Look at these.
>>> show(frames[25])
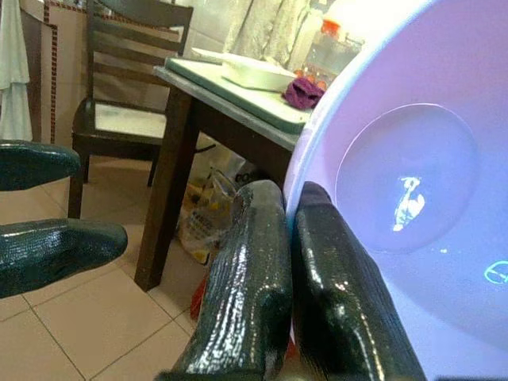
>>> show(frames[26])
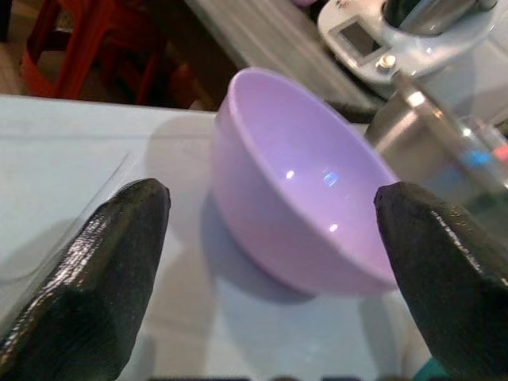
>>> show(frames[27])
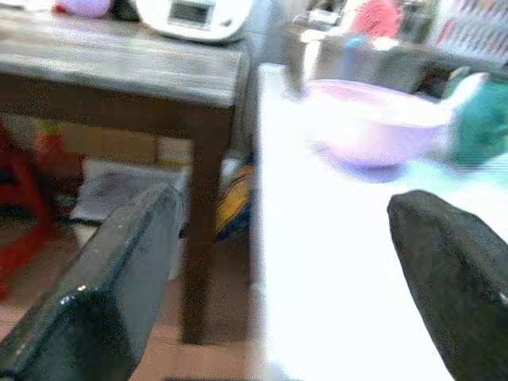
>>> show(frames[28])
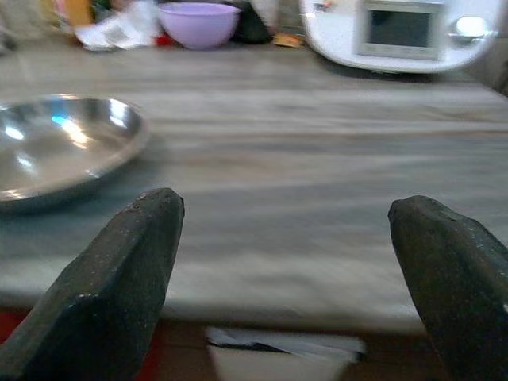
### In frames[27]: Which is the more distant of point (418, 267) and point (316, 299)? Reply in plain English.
Point (316, 299), by depth.

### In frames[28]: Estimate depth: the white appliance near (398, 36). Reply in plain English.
Approximately 45.9 centimetres.

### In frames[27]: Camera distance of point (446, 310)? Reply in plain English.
Approximately 7.2 centimetres.

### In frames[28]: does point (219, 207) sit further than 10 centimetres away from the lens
Yes

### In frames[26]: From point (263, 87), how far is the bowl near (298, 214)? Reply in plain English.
Close to 9.4 centimetres.

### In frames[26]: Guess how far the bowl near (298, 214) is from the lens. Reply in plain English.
Depth: 11.8 centimetres.

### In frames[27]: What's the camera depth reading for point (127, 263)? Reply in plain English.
Roughly 6.4 centimetres from the viewpoint.

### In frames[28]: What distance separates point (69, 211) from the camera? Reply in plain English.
The depth is 20.8 centimetres.

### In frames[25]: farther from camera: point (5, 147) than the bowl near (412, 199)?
Yes

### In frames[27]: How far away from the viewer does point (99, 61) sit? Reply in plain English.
Around 53.6 centimetres.

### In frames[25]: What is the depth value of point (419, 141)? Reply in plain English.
That's 12.9 centimetres.

